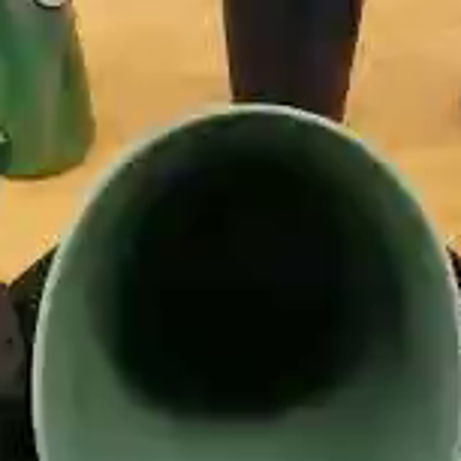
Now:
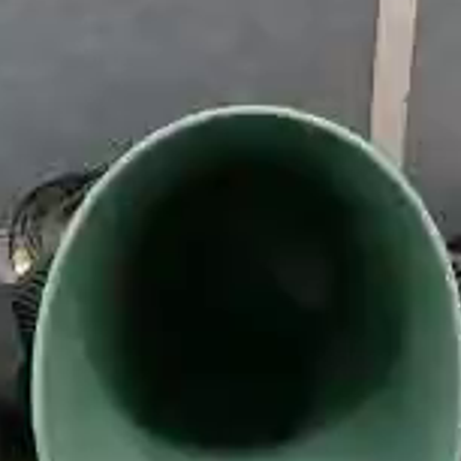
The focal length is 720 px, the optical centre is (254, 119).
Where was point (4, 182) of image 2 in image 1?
out of view
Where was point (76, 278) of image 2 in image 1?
on the gripper
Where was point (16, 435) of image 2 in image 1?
on the gripper
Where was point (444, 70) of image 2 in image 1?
out of view
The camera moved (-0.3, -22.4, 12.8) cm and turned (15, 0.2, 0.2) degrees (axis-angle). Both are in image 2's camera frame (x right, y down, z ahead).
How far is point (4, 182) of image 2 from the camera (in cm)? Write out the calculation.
In image 1: out of view, so can't triangulate
Depth by eye ≈ 74.0 cm
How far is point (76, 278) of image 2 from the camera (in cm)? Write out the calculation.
In image 1: it moves with the camera, so can't triangulate
Depth by eye ≈ 12.2 cm
